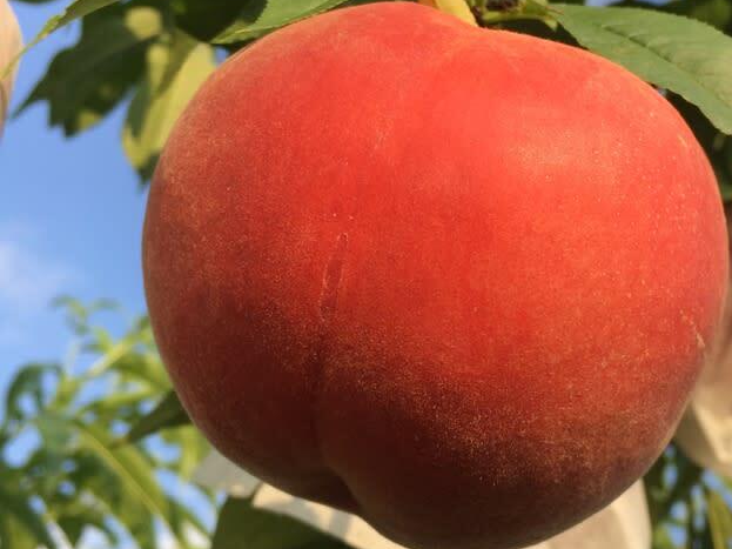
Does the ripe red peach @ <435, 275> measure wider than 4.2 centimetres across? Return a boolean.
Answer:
true
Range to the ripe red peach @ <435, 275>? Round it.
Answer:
Around 33 centimetres.
